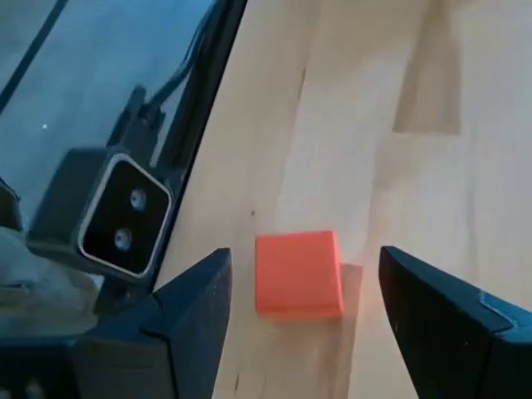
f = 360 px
Identify whether the end effector should move up or down in the wrist image to point at the orange-red block near (299,275).
down
